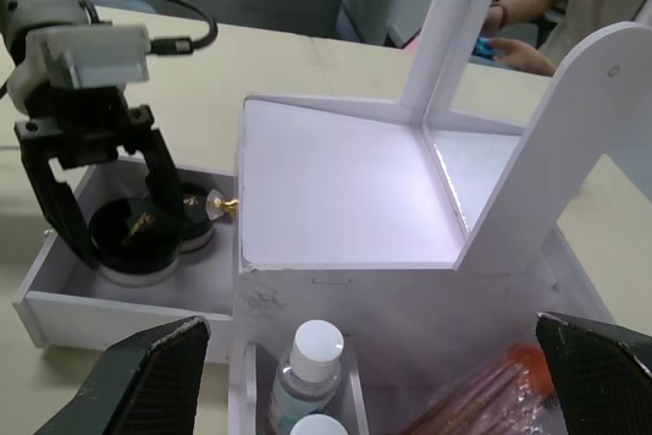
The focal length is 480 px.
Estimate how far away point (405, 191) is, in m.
0.30
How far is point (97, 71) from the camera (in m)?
0.23
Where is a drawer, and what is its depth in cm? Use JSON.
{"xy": [66, 303], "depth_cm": 27.4}
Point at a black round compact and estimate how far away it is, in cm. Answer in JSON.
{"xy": [137, 241], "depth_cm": 31.7}
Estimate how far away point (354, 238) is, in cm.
25.7
